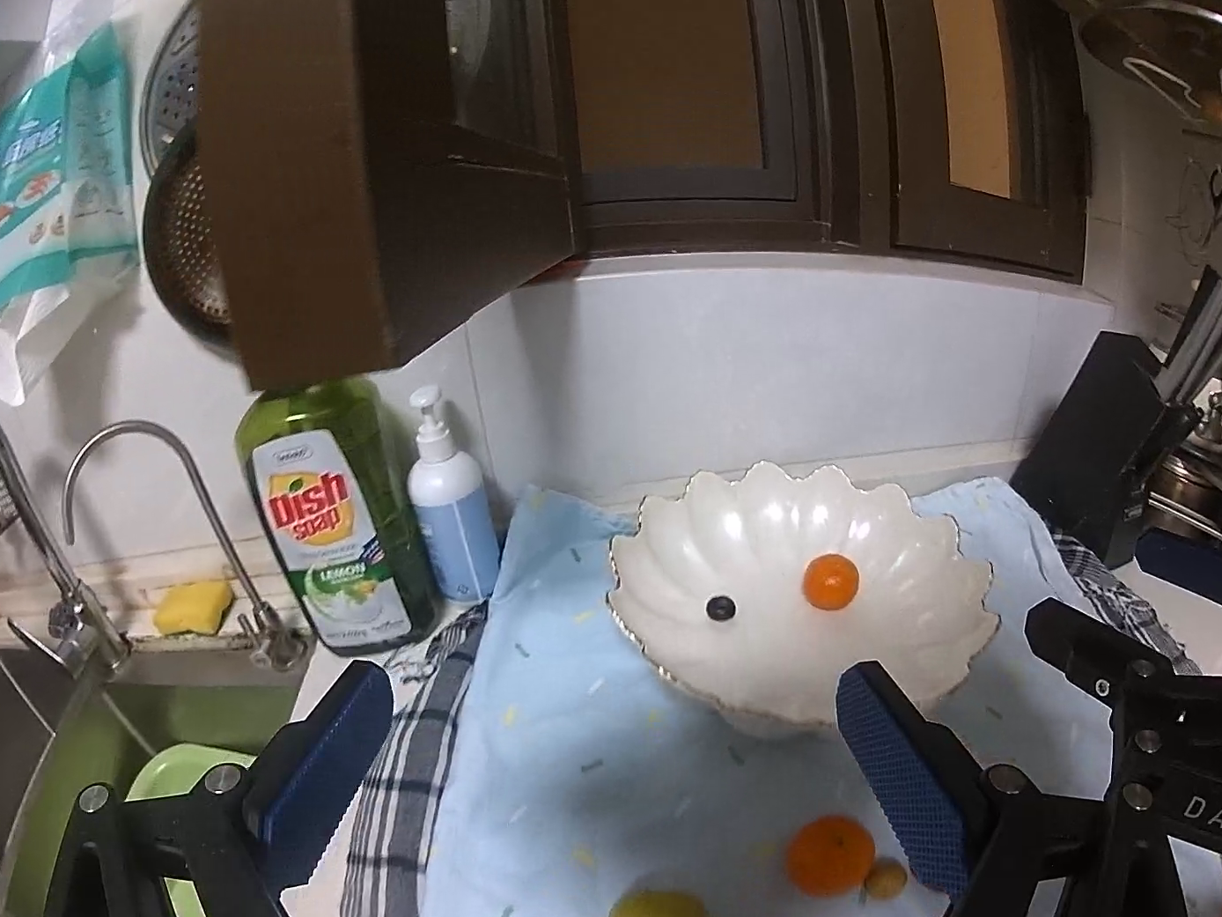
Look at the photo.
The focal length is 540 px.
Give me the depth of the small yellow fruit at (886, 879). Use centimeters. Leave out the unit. 20.8
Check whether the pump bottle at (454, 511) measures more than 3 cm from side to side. Yes
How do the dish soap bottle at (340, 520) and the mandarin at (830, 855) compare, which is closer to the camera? mandarin
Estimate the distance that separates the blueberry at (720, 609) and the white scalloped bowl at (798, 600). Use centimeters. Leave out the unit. 6.9
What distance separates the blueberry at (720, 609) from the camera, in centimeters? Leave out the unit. 40.2
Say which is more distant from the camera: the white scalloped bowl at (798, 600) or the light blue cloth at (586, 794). white scalloped bowl
